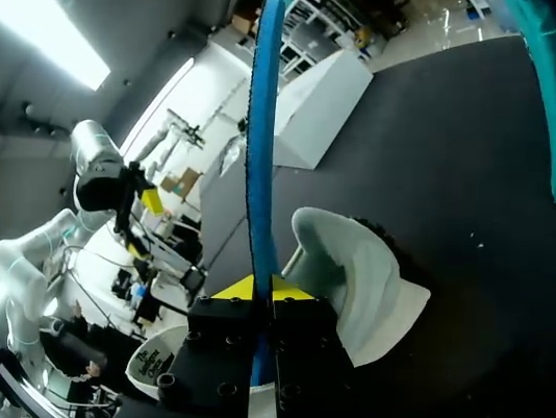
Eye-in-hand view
**From the camera, how far is the insole near (263, 130)?
(1) 17.1 centimeters
(2) 74.1 centimeters
(3) 35.6 centimeters
(4) 8.2 centimeters**
(4) 8.2 centimeters

**How much is the distance from the spot at (216, 31) to the insole near (263, 130)?
(1) 569.9 centimeters
(2) 317.2 centimeters**
(1) 569.9 centimeters

**50 centimeters — is the spot at (429, 133) closer than that to the camera?
(1) Yes
(2) No**
(1) Yes

**what is distance of the spot at (114, 175) to the camera
(1) 29.0 centimeters
(2) 11.2 centimeters
(3) 18.0 centimeters
(4) 46.7 centimeters**
(1) 29.0 centimeters

**What distance separates the spot at (303, 279) from the camera?
(1) 16.1 centimeters
(2) 9.7 centimeters
(3) 5.8 centimeters**
(1) 16.1 centimeters

**From this vantage point, how far off is the spot at (425, 335)?
(1) 22.7 centimeters
(2) 42.8 centimeters
(3) 12.0 centimeters
(4) 6.4 centimeters**
(3) 12.0 centimeters

**What's the as-the-crow-flies distance from the spot at (429, 133) to the spot at (182, 264)?
(1) 219.6 centimeters
(2) 834.9 centimeters
(3) 342.7 centimeters
(4) 534.9 centimeters**
(1) 219.6 centimeters

**What is the Euclidean distance between the spot at (114, 175) and the spot at (350, 95)?
(1) 146.4 centimeters
(2) 27.9 centimeters
(3) 84.2 centimeters
(4) 48.5 centimeters**
(4) 48.5 centimeters

